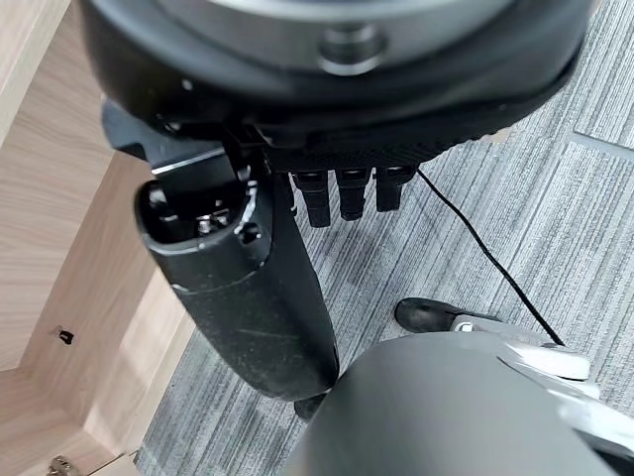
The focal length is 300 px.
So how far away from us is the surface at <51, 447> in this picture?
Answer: 535 mm
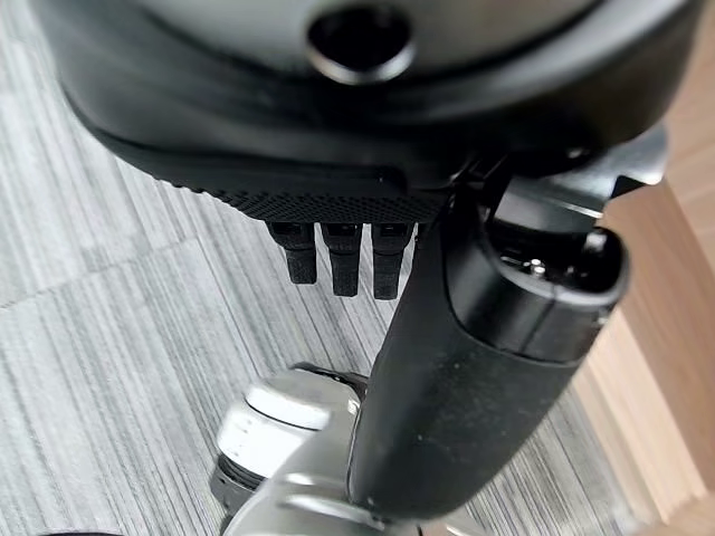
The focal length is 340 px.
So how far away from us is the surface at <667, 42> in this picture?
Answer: 40 mm
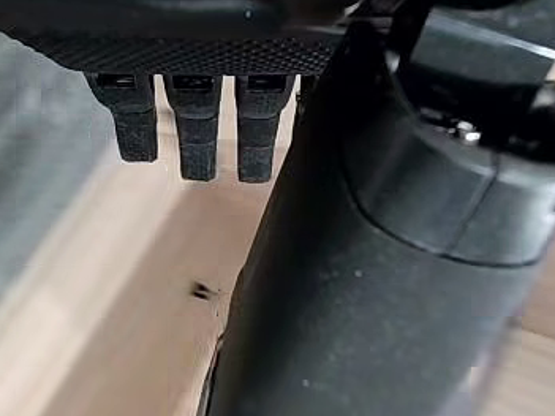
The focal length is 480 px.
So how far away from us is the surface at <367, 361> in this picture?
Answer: 71 mm
